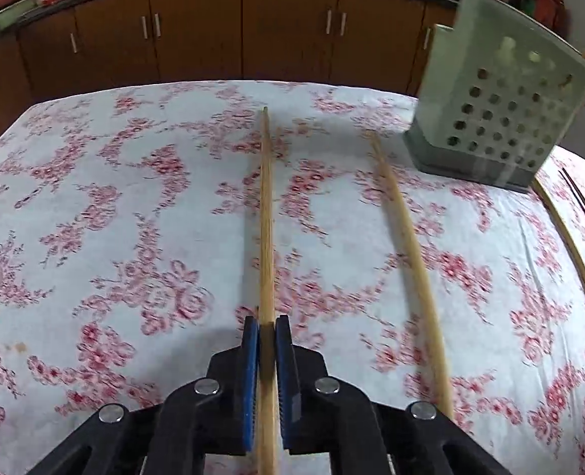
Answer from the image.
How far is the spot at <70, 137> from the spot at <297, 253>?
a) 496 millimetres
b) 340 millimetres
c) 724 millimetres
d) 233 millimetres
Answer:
d) 233 millimetres
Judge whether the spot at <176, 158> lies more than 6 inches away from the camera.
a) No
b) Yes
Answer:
b) Yes
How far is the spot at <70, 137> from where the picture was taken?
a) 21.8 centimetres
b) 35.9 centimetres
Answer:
a) 21.8 centimetres
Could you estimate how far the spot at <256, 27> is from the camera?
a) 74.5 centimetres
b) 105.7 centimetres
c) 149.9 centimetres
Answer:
b) 105.7 centimetres
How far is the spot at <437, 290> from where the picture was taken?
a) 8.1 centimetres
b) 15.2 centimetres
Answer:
b) 15.2 centimetres
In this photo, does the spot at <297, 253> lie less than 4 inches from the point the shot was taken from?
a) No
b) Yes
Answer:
a) No
